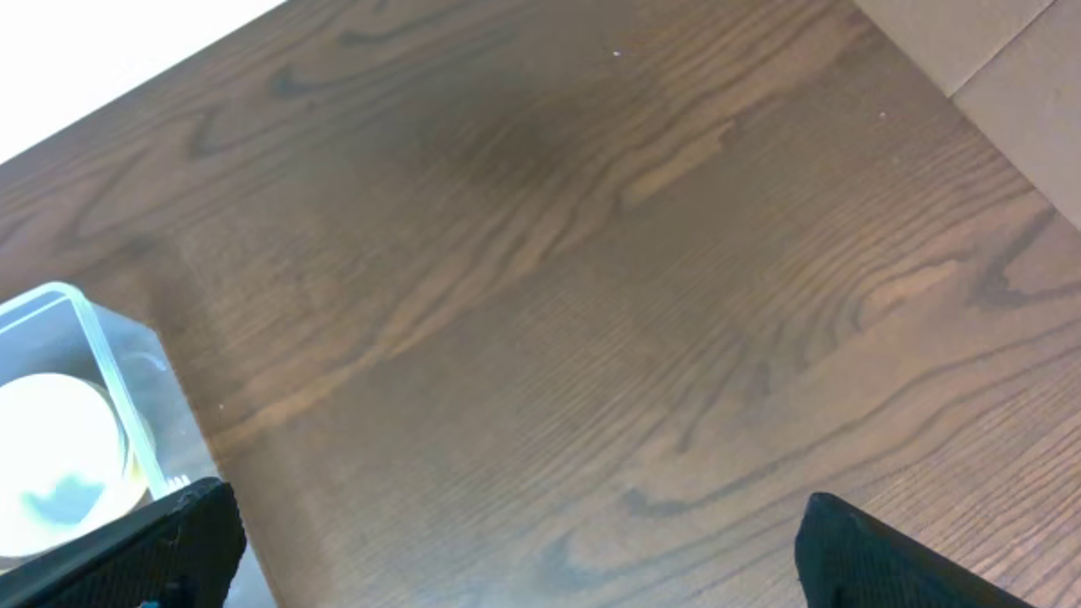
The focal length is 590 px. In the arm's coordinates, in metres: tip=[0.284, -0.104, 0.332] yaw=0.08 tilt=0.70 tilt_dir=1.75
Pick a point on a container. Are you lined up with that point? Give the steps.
Container: at (45, 333)
Going straight down, the gripper lands at: (549, 492)
Gap right in the image ≈ -0.349 m
Gap up in the image ≈ 0.104 m
Image right, in the arm's axes = (cos(yaw), sin(yaw)) = (cos(0.08), sin(0.08)) = (0.997, 0.080)
Image up, in the arm's axes = (-sin(yaw), cos(yaw)) = (-0.080, 0.997)
Move = gap right × image right + gap up × image up = -0.349 × (0.997, 0.080) + 0.104 × (-0.080, 0.997) = (-0.356, 0.076) m
Target = tip + move = (0.284, -0.104) + (-0.356, 0.076) = (-0.072, -0.028) m
Length of the move = √((-0.356)² + 0.076²) = 0.364 m
Lined up (within 0.02 m)? 0.364 ≥ 0.02, so no
